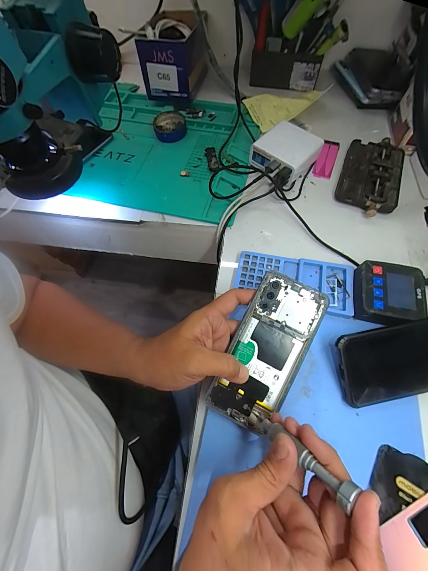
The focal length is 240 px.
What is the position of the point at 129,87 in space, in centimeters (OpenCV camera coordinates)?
(-19.0, -44.4, 54.5)

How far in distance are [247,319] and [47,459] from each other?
249 mm

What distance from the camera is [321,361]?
0.934ft

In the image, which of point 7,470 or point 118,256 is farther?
point 118,256

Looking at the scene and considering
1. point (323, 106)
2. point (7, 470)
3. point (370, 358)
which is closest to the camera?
point (7, 470)

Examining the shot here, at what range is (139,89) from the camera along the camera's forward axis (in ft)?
1.852

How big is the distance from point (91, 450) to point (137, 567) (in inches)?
7.85

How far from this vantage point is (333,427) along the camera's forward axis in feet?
0.841

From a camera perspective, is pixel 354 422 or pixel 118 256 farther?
pixel 118 256

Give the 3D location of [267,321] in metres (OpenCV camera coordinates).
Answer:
(0.057, 0.039, 0.260)

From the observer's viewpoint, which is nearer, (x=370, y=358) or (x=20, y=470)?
(x=20, y=470)

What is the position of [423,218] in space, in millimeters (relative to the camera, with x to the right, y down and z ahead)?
(326, -105, 377)

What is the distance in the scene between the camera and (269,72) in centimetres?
52.9

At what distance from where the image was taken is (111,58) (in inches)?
11.50

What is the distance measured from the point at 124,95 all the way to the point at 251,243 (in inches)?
18.69

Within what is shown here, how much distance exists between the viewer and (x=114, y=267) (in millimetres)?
1220

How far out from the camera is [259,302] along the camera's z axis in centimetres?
26.4

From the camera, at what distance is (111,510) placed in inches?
10.39

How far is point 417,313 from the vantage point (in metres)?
0.273

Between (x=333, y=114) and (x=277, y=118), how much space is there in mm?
122

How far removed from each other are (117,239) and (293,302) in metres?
0.344

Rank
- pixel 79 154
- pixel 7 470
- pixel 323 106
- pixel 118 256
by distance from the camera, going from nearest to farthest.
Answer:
pixel 7 470 < pixel 79 154 < pixel 323 106 < pixel 118 256

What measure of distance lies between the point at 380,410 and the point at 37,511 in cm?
35.3
